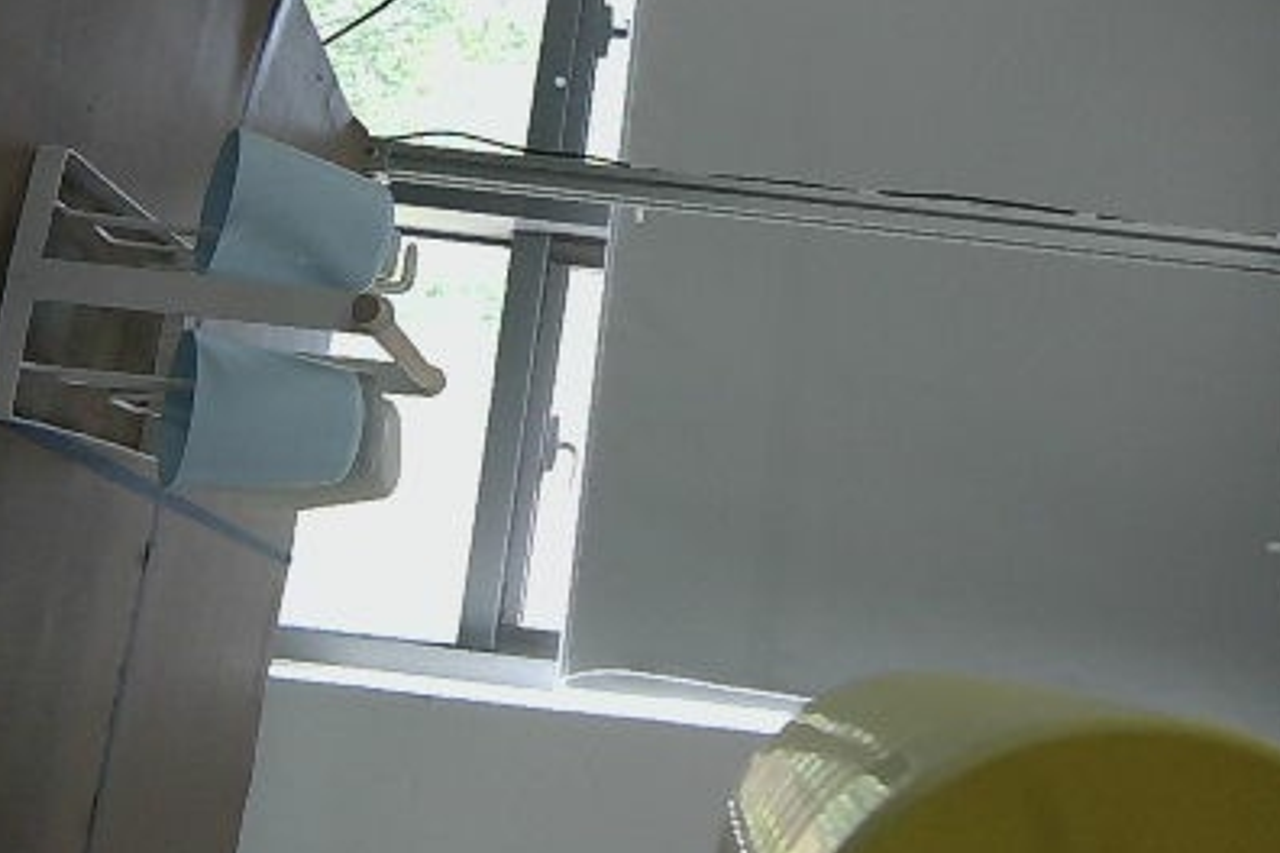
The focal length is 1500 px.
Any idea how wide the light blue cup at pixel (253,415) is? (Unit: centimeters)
About 6.5 centimeters, judging by the image.

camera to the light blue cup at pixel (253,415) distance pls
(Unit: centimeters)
About 69.0 centimeters from the camera.

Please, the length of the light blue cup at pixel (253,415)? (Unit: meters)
close to 0.095 meters

